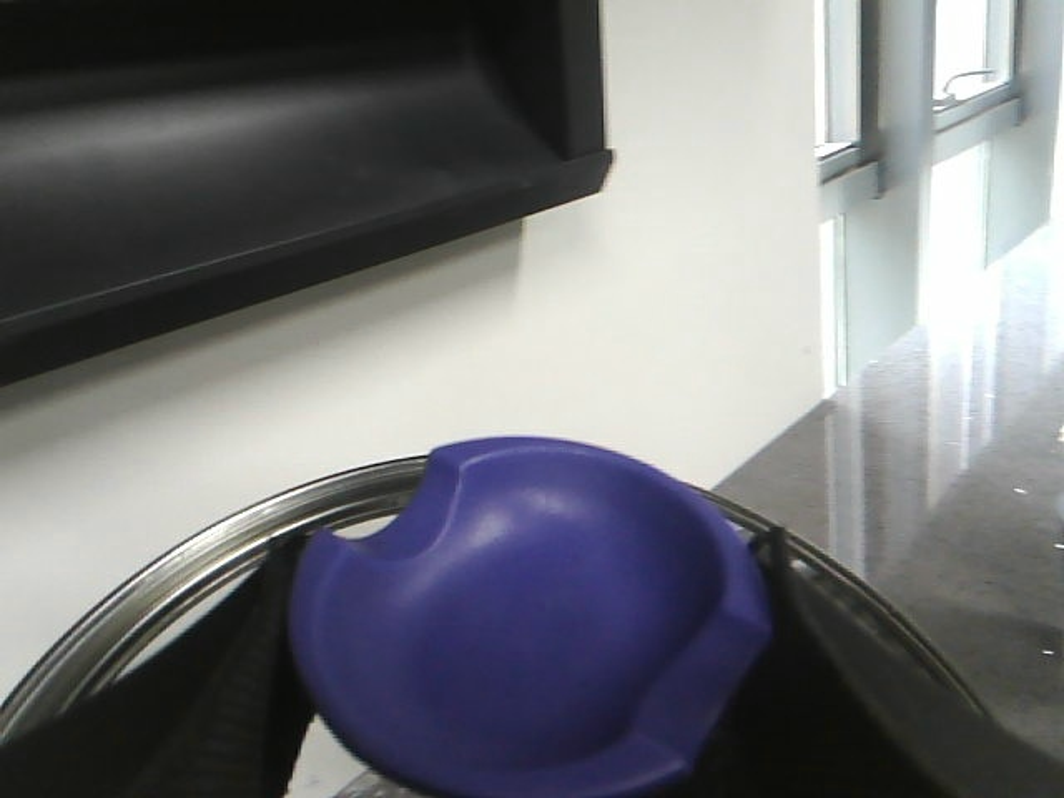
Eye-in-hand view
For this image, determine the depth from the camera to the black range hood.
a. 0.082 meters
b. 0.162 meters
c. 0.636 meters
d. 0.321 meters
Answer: d.
